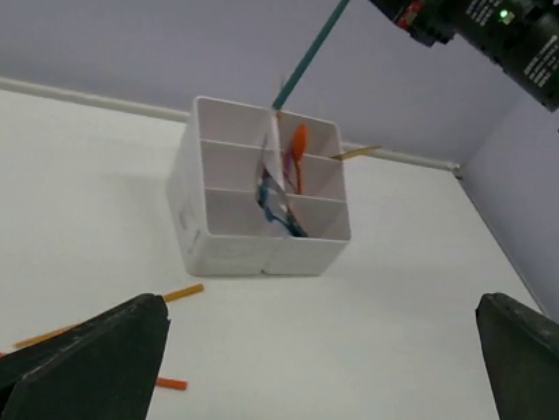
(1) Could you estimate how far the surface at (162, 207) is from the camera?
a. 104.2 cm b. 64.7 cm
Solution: b
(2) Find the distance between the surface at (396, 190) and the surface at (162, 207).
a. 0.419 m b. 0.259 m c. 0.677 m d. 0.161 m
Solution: a
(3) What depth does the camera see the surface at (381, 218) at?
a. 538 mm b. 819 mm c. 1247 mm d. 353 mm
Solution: b
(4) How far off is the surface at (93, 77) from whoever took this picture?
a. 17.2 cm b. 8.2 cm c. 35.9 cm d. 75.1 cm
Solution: d
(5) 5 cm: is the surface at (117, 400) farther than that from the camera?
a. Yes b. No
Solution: a
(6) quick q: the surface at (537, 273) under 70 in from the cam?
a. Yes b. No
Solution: a
